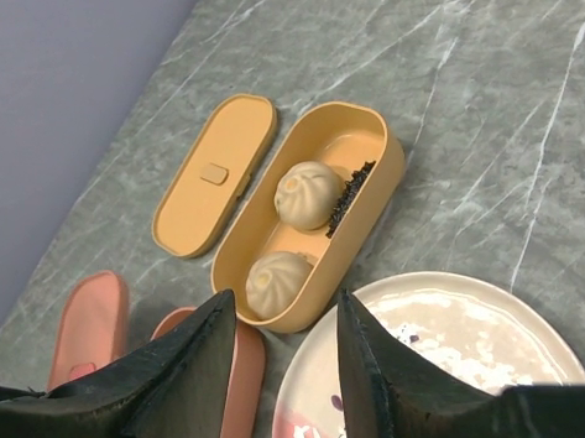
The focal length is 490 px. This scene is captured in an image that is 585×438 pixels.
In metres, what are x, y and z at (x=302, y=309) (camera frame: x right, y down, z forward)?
(0.007, 0.066, 0.351)

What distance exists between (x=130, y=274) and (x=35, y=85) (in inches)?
11.80

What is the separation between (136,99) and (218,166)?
0.30 metres

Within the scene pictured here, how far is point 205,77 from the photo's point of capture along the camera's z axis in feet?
2.06

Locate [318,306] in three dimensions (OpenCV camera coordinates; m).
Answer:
(0.019, 0.065, 0.360)

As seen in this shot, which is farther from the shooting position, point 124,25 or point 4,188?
point 124,25

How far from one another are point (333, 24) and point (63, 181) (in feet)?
1.45

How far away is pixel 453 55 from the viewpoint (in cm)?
41.0

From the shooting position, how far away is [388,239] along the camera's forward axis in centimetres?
37.3

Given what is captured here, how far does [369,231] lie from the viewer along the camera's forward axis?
385mm

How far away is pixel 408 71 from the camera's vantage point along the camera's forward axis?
432mm

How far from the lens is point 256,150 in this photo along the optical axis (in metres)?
0.49

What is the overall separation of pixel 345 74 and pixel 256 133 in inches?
4.22

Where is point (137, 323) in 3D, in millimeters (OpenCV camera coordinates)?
(-161, 109, 505)

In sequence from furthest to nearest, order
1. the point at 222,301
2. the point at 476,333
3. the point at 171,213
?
the point at 171,213 > the point at 476,333 > the point at 222,301

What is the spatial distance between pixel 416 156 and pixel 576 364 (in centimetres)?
19.4

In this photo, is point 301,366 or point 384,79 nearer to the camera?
point 301,366

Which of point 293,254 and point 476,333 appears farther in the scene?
point 293,254

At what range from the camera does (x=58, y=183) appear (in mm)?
702

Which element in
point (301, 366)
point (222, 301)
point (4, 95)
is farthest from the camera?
point (4, 95)

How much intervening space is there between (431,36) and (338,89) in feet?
0.31

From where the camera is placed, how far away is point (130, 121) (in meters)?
0.69

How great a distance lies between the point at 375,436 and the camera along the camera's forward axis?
6.5 centimetres
